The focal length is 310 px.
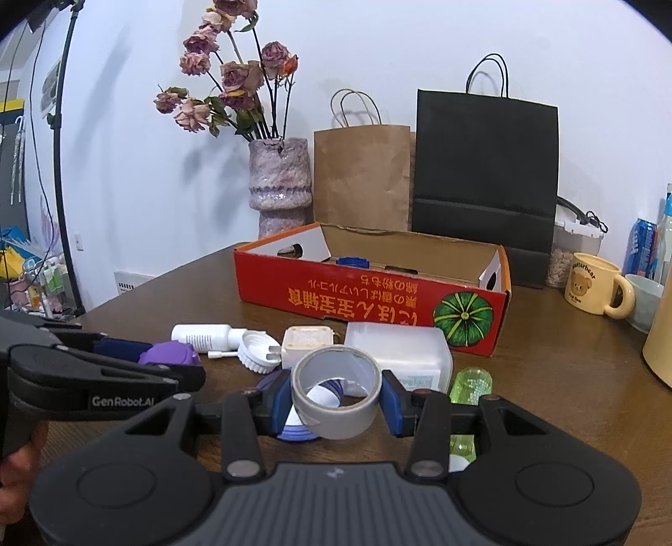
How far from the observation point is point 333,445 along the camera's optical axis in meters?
0.20

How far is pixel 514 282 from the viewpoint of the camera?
48.7 centimetres

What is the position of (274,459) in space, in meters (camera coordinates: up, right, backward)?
(-0.101, -0.041, -0.183)

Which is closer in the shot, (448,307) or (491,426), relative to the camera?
(491,426)

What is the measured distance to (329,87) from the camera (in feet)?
1.88

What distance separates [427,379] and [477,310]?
99 millimetres

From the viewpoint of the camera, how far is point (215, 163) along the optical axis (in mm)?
749

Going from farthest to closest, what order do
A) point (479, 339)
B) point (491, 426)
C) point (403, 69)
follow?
1. point (403, 69)
2. point (479, 339)
3. point (491, 426)

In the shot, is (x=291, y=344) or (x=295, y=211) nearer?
(x=291, y=344)

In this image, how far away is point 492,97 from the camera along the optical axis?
15.41 inches

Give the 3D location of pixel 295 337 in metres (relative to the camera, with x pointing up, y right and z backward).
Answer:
(-0.028, -0.035, -0.269)

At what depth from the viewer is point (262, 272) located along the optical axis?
1.246 feet

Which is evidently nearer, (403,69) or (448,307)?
(448,307)

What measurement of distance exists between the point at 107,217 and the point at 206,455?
4.245 ft

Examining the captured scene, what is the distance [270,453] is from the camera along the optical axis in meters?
0.19

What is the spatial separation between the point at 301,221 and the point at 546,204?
48.8 centimetres

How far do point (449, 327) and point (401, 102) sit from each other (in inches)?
19.81

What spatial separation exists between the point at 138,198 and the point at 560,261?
1.23m

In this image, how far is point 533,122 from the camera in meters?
0.38

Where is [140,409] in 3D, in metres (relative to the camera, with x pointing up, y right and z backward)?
(-0.049, -0.090, -0.117)

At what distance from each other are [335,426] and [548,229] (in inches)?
19.94

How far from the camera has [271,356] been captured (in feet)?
0.88

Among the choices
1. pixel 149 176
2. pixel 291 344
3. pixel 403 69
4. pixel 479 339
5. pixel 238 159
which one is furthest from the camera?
pixel 149 176
